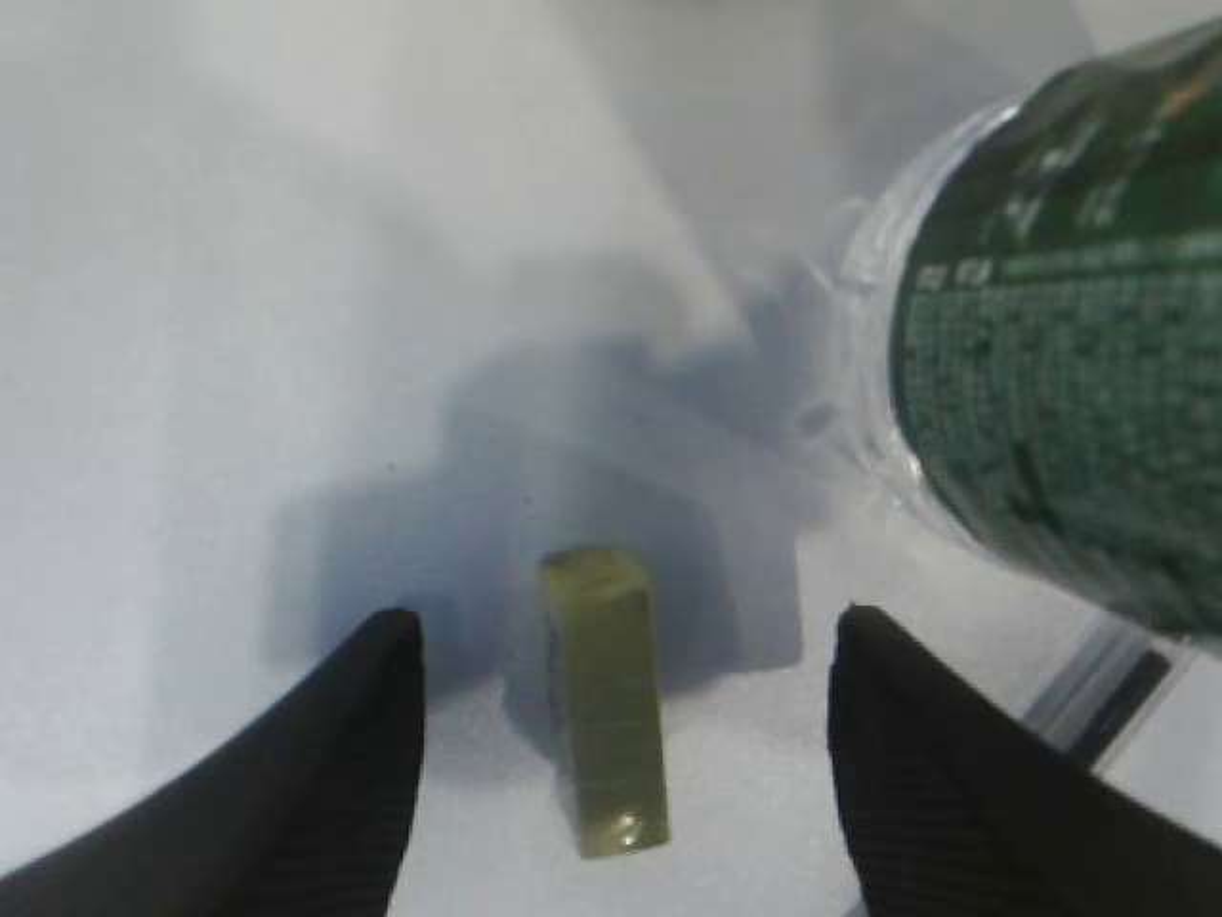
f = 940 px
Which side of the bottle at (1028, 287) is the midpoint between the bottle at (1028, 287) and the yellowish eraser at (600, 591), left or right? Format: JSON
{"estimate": "left"}

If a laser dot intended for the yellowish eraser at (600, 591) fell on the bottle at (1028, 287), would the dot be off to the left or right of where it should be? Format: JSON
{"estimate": "right"}

